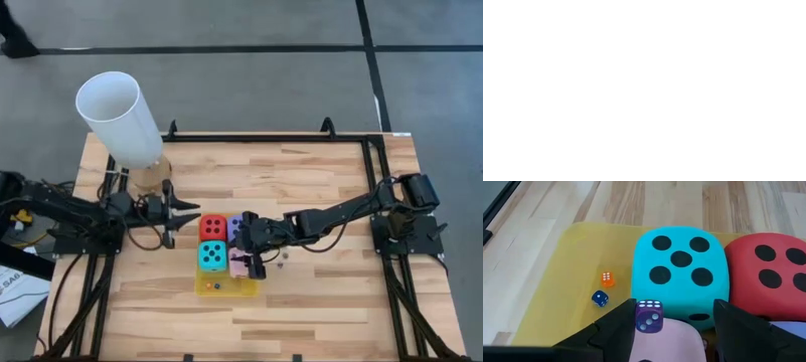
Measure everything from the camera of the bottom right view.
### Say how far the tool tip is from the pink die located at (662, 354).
The gap is 38 mm.

